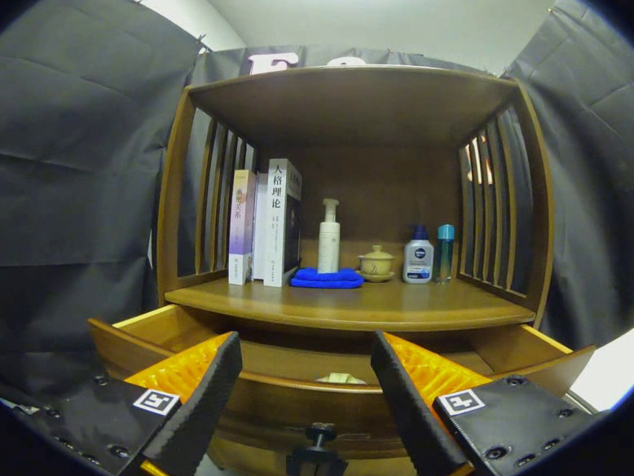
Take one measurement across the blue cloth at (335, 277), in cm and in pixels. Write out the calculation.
True size ≈ 12.7 cm
Edge pixels: (292, 277), (362, 277)
Size in the image = 362 - 292 = 70 px
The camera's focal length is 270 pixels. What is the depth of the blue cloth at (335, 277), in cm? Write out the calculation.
Depth = focal length · true size / size in the image = 270 · 12.7 / 70 = 49.0 cm
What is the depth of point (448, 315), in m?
0.302
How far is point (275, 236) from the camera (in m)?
0.474
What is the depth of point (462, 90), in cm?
31.5
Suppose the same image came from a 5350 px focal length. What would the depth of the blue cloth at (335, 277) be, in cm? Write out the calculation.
Depth = focal length · true size / size in the image = 5350 · 12.7 / 70 = 970.6 cm
